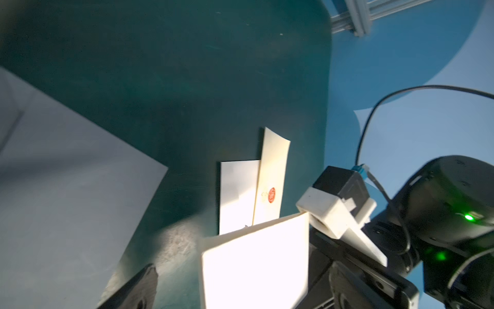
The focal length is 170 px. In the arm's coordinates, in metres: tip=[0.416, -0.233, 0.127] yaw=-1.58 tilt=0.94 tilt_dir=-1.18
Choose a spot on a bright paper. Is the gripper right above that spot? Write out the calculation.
Bright paper: at (254, 267)
Where the gripper would land: (227, 254)
Offset right in the image ≈ 0.018 m
Offset up in the image ≈ -0.017 m
Image right, in the arm's axes = (cos(yaw), sin(yaw)) = (cos(-1.58), sin(-1.58)) = (-0.009, -1.000)
Image up, in the arm's axes = (-sin(yaw), cos(yaw)) = (1.000, -0.009)
Move = offset right × image right + offset up × image up = 0.018 × (-0.009, -1.000) + (-0.017) × (1.000, -0.009) = (-0.017, -0.018) m
Target = tip + move = (0.416, -0.233) + (-0.017, -0.018) = (0.399, -0.251) m
Distance to move = √((-0.017)² + (-0.018)²) = 0.025 m
Lined up (within 0.02 m)? 0.025 ≥ 0.02, so no
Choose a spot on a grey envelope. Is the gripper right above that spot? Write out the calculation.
Grey envelope: at (67, 200)
Where the gripper would land: (227, 254)
Offset right in the image ≈ -0.054 m
Offset up in the image ≈ 0.025 m
Image right, in the arm's axes = (cos(yaw), sin(yaw)) = (cos(-1.58), sin(-1.58)) = (-0.009, -1.000)
Image up, in the arm's axes = (-sin(yaw), cos(yaw)) = (1.000, -0.009)
Move = offset right × image right + offset up × image up = -0.054 × (-0.009, -1.000) + 0.025 × (1.000, -0.009) = (0.025, 0.054) m
Target = tip + move = (0.416, -0.233) + (0.025, 0.054) = (0.441, -0.179) m
Distance to move = √(0.025² + 0.054²) = 0.060 m
Lined up (within 0.02 m)? 0.060 ≥ 0.02, so no
